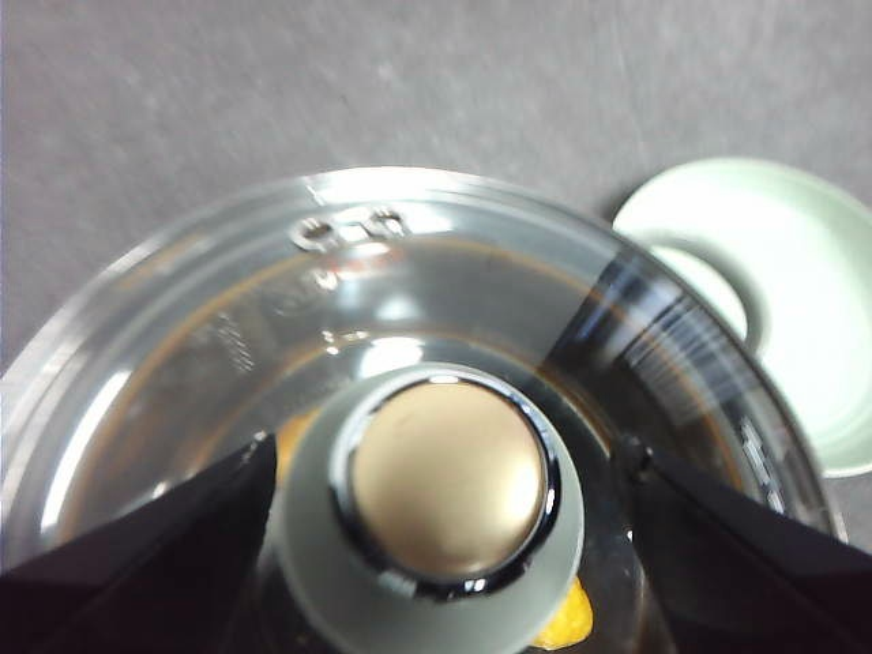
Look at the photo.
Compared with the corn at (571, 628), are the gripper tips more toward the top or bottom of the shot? top
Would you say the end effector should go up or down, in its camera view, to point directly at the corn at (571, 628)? down
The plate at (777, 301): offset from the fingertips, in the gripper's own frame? 20.0 centimetres right; 4.5 centimetres down; 24.3 centimetres forward
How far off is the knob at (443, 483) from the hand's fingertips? 1.1 centimetres
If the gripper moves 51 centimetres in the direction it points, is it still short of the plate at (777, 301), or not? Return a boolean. false
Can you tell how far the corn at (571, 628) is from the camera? 21.9 centimetres
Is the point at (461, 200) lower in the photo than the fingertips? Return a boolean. false
